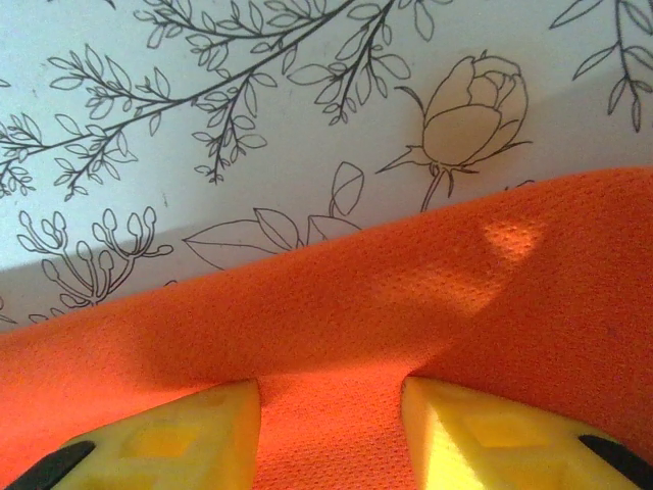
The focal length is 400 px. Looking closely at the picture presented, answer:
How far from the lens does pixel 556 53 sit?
62 millimetres

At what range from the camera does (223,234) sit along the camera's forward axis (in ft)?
0.269

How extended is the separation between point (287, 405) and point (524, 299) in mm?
56

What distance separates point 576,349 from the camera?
0.254 ft

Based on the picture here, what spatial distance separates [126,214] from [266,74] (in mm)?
42

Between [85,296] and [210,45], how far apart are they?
6.5 centimetres

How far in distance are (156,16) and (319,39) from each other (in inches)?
1.11

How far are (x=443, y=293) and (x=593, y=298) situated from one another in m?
0.028

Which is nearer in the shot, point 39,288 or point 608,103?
point 608,103

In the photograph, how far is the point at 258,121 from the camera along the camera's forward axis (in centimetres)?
7.2

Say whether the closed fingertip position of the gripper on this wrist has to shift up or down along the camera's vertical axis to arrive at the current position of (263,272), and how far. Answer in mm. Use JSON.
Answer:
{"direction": "up", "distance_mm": 30}

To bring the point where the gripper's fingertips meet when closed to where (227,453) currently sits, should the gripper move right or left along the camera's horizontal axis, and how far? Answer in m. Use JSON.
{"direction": "left", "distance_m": 0.018}

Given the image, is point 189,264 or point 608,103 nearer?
point 608,103

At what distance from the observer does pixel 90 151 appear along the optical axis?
0.256ft

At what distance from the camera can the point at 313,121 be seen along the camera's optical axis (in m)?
0.071

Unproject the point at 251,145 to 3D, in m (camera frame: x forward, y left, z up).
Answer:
(0.074, 0.014, 0.018)

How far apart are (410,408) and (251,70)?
0.075 meters

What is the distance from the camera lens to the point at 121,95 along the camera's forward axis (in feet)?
0.239

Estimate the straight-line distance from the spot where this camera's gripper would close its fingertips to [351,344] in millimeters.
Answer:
20

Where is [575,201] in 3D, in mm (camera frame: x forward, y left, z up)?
(68, -43, 7)

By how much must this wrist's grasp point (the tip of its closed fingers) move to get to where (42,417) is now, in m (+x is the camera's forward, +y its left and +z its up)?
(0.002, 0.071, -0.006)

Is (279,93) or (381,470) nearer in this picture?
(279,93)

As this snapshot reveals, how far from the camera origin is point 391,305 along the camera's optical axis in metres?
0.077

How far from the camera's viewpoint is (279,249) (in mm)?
82

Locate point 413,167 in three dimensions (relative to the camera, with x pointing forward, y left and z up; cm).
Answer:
(7.2, -1.5, 1.4)
